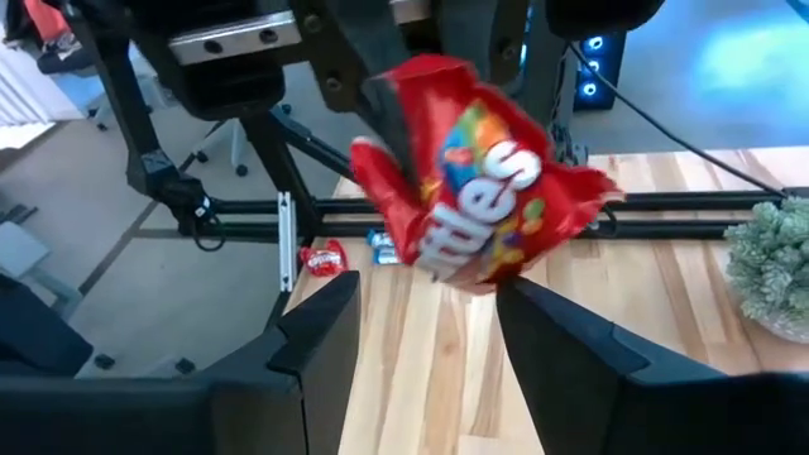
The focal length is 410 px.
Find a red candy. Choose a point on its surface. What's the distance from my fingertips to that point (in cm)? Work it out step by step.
Where the fingertips would meet: at (442, 295), depth ≈ 10.9 cm
Red candy: at (501, 204), depth ≈ 8.5 cm
Ahead = object depth - fingertip depth = 8.5 - 10.9 = -2.4 cm
Right of the fingertips ≈ 1.0 cm
Down from the fingertips ≈ -2.3 cm
Distance = √(ahead² + right² + down²) = √((-2.4)² + 1.0² + (-2.3)²) = 3.5 cm
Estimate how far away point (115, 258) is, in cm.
209.8
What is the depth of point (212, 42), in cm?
14.1
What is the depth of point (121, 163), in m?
2.799
